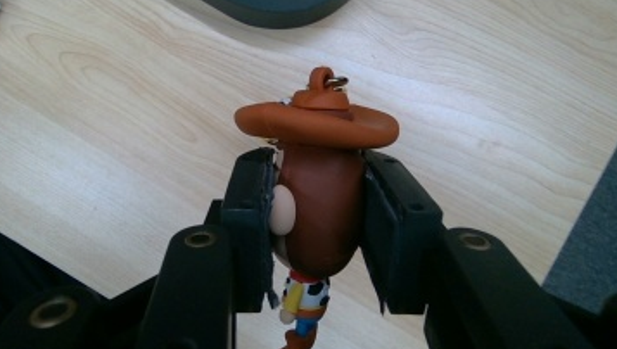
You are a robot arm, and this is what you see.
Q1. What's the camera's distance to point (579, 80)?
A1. Measured from the camera, point (579, 80) is 0.29 meters away.

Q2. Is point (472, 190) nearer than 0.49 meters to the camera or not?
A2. yes

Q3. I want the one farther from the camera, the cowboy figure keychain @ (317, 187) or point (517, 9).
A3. Of the cowboy figure keychain @ (317, 187) and point (517, 9), the one sitting further away is point (517, 9).

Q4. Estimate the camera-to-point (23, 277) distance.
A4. In this image, the depth of point (23, 277) is roughly 0.29 meters.

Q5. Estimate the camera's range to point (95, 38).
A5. The range from the camera to point (95, 38) is 0.28 meters.

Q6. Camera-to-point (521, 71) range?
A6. The distance from the camera to point (521, 71) is 0.29 meters.

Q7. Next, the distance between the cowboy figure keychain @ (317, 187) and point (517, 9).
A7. The actual distance between the cowboy figure keychain @ (317, 187) and point (517, 9) is close to 0.29 meters.

